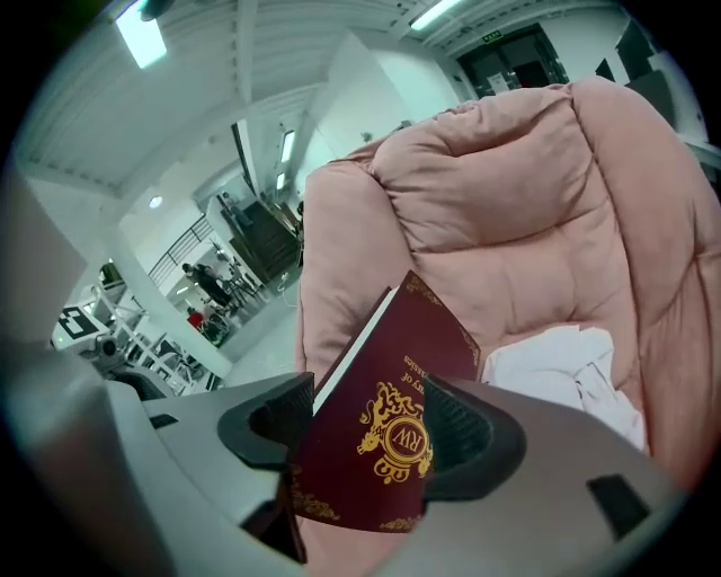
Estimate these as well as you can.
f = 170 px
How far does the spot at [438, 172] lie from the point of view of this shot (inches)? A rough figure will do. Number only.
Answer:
7
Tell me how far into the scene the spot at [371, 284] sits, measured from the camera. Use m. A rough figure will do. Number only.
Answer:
0.21
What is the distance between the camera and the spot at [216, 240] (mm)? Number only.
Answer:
3440
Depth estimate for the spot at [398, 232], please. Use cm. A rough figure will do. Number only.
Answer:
25
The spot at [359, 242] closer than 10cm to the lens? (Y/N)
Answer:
N.
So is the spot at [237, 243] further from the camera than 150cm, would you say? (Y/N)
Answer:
Y.
